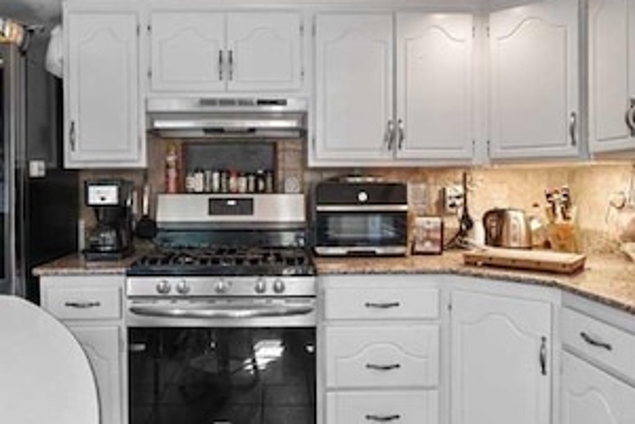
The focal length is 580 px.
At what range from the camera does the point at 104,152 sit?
2.57 m

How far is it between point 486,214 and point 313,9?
1.28 metres

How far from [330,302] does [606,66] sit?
1.43 meters

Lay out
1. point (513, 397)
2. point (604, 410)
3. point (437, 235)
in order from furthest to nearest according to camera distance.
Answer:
point (437, 235) → point (513, 397) → point (604, 410)

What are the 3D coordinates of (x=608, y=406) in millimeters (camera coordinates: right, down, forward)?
(902, 602, 1934)

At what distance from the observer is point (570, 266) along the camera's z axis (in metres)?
2.33

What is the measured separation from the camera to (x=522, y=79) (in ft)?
8.67

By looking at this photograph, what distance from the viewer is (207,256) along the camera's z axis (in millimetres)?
2568

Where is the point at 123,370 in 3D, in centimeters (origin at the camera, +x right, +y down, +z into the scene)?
(-81, 65, 238)

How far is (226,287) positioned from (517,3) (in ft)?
5.87

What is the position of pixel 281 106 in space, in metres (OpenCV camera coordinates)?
(-0.17, -0.49, 2.63)

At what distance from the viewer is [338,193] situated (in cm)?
270

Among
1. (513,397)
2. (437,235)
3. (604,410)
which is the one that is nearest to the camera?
(604,410)

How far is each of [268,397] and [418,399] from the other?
63 centimetres

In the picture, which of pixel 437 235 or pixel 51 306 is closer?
pixel 51 306

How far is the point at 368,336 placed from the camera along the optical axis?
8.10ft

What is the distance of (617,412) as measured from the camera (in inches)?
74.4

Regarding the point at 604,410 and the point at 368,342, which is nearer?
the point at 604,410

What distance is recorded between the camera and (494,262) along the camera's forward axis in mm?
2459

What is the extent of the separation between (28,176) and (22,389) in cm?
186

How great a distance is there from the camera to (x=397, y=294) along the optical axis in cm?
247

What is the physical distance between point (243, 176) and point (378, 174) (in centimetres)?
70
